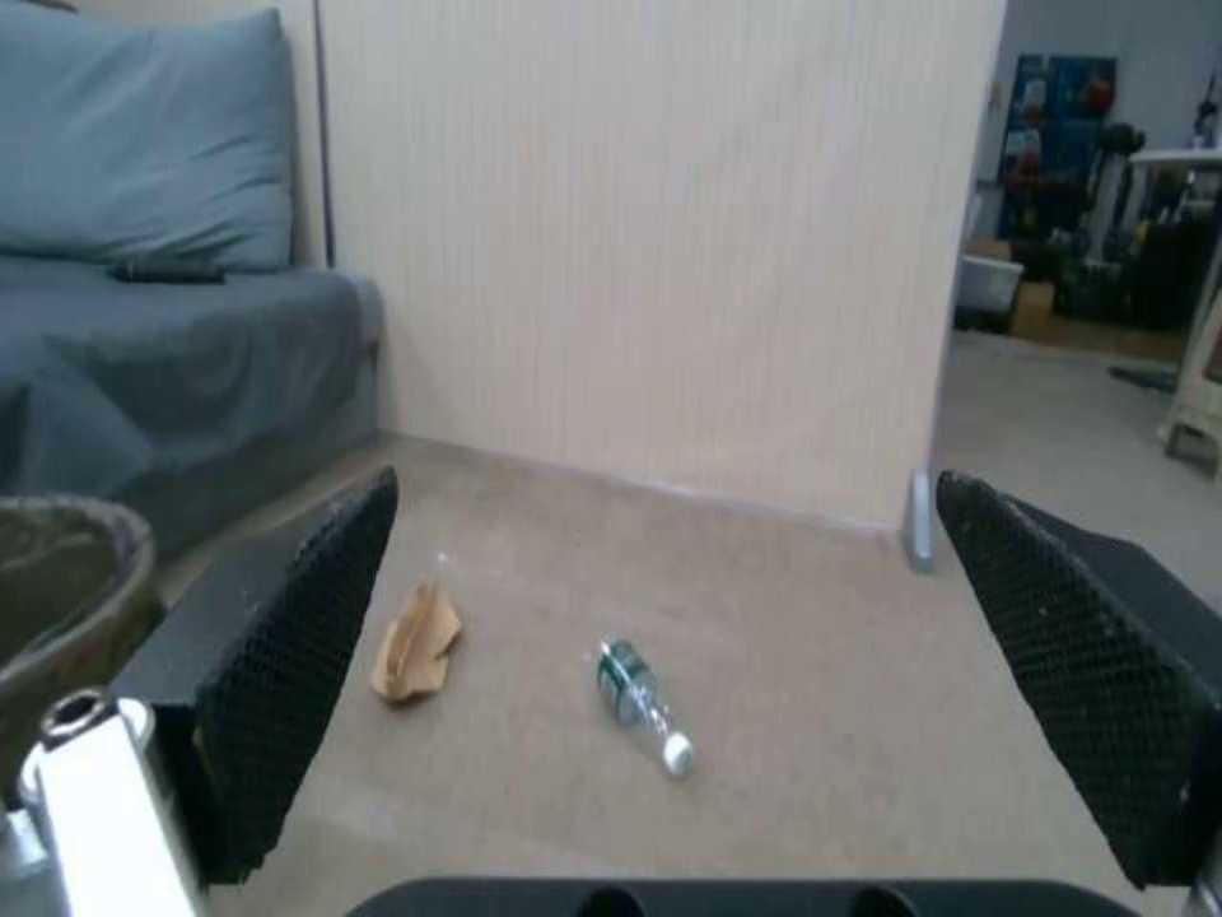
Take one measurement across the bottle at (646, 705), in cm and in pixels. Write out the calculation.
Physical size ≈ 5.6 cm
Edges: (619, 721), (662, 696)
Size in the image = √((662 - 619)² + (721 - 696)²) = 50 px
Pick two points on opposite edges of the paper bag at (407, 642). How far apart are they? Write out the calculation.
Physical size ≈ 8.0 cm
Edges: (386, 635), (448, 655)
Size in the image = √((448 - 386)² + (655 - 635)²) = 65 px
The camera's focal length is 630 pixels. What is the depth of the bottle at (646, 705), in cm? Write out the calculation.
Distance = focal length · physical size / size in the image = 630 · 5.6 / 50 = 70.6 cm
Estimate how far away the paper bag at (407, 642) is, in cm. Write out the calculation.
Distance = focal length · physical size / size in the image = 630 · 8.0 / 65 = 77.5 cm
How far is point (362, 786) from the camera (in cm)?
61.5
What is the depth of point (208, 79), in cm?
125.5
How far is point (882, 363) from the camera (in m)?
1.17
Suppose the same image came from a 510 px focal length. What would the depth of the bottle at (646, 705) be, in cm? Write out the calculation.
Distance = focal length · physical size / size in the image = 510 · 5.6 / 50 = 57.1 cm
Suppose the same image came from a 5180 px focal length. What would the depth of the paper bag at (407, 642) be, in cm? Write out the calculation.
Distance = focal length · physical size / size in the image = 5180 · 8.0 / 65 = 637.5 cm
